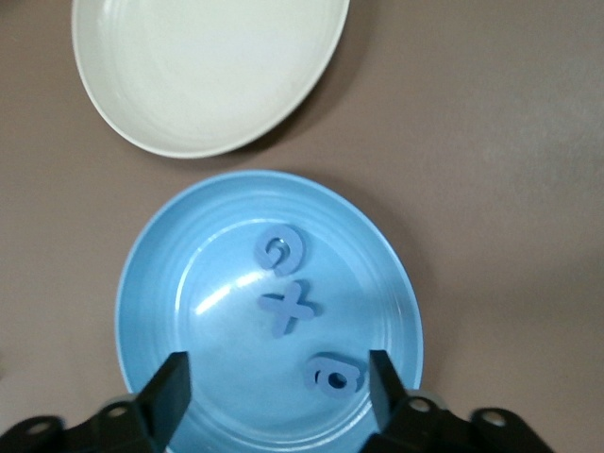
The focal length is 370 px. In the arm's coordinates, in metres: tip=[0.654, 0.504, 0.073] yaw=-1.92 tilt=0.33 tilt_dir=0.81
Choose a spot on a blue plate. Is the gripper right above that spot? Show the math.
Blue plate: at (259, 274)
Going straight down, the gripper lands at: (320, 323)
Error right in the image: about -0.042 m
Error up in the image: about 0.030 m
Image right, in the arm's axes = (cos(yaw), sin(yaw)) = (cos(-1.92), sin(-1.92)) = (-0.342, -0.940)
Image up, in the arm's axes = (-sin(yaw), cos(yaw)) = (0.940, -0.342)
Move = error right * image right + error up * image up = -0.042 * (-0.342, -0.940) + 0.030 * (0.940, -0.342) = (0.043, 0.029) m
Target = tip + move = (0.654, 0.504) + (0.043, 0.029) = (0.697, 0.533) m
Length of the move = sqrt(0.043^2 + 0.029^2) = 0.052 m
Lined up (within 0.02 m)? 0.052 >= 0.02, so no
